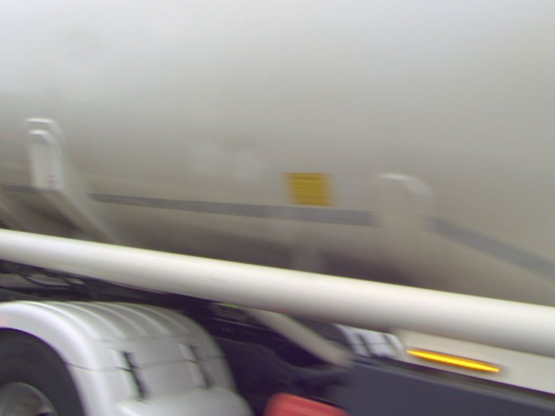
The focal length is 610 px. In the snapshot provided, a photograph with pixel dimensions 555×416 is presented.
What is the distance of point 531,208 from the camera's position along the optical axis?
147 centimetres

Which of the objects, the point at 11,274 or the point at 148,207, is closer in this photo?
the point at 148,207

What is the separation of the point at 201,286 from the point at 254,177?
0.41 m

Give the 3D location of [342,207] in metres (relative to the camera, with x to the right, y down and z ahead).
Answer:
(0.21, 0.00, 1.93)

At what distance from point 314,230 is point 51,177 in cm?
148

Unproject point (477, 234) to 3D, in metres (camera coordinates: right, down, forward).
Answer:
(0.55, 0.07, 1.63)

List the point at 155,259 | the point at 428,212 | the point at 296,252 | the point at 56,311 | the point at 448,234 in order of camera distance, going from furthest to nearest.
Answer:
the point at 56,311, the point at 155,259, the point at 296,252, the point at 448,234, the point at 428,212

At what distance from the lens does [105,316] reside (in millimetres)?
4124

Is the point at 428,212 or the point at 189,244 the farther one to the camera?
the point at 189,244

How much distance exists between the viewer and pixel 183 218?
2666 mm

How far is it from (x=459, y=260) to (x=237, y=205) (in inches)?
34.3

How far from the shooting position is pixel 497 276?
67.3 inches

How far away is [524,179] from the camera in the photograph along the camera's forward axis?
146 cm

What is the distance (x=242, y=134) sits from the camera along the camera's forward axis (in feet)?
7.04

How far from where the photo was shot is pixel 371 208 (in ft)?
5.95

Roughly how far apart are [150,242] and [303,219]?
44.2 inches

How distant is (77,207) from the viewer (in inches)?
126

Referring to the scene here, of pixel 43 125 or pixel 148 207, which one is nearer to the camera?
pixel 148 207

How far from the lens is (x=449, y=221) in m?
1.71

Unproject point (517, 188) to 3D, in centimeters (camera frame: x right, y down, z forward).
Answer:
(61, -5, 150)

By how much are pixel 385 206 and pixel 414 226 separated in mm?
102

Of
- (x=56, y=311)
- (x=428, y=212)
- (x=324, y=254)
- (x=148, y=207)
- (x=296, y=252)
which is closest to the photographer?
(x=428, y=212)

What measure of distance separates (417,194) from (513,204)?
0.35 m
